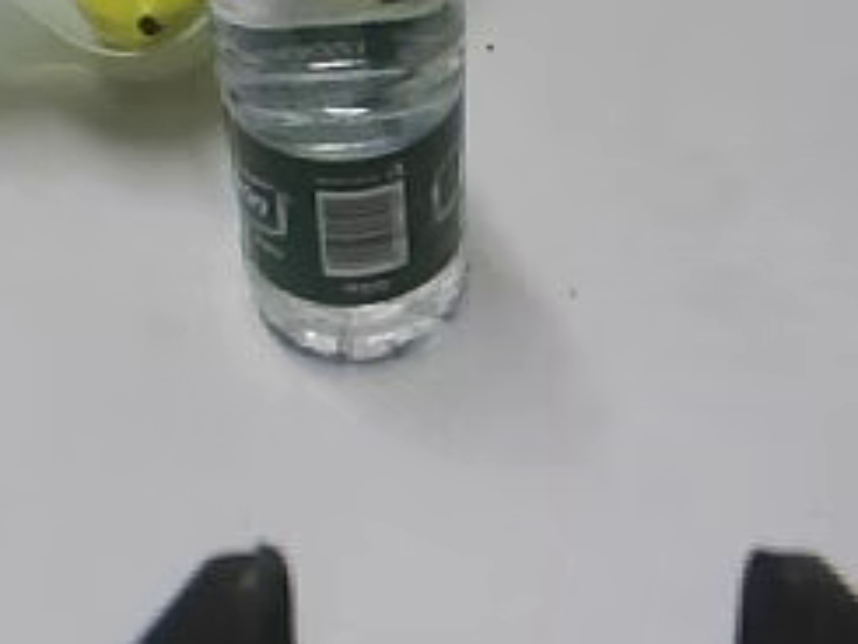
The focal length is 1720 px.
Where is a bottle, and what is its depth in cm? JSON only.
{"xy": [348, 103], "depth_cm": 37.4}
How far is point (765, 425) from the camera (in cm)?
43.0
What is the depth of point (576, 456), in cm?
42.4
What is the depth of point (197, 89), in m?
0.519
